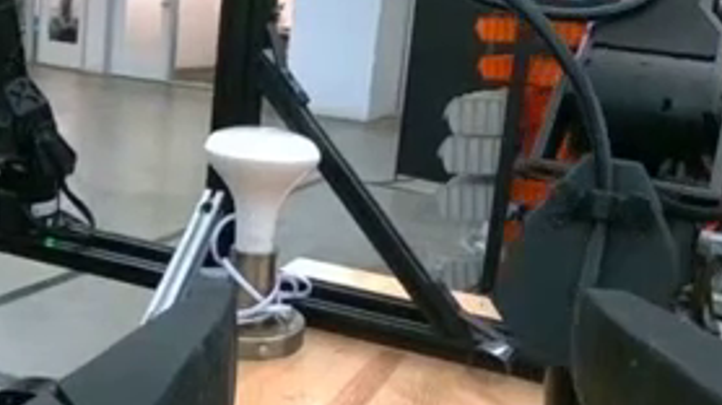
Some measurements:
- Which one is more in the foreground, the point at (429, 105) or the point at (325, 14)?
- The point at (429, 105) is the nearer one.
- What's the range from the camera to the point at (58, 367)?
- Approximately 2.45 m.
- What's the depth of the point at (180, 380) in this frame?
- Depth: 0.08 m.
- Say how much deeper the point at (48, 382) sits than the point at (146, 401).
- Around 0.50 m deeper.
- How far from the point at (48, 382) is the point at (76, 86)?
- roughly 4.91 m
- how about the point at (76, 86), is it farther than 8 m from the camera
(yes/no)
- no
